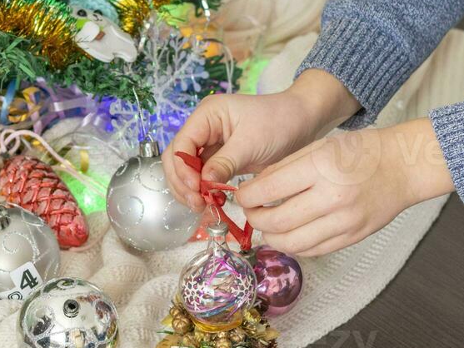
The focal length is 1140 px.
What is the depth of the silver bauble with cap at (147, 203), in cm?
91.8
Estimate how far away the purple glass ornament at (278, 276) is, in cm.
87.5
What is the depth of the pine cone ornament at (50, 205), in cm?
94.8
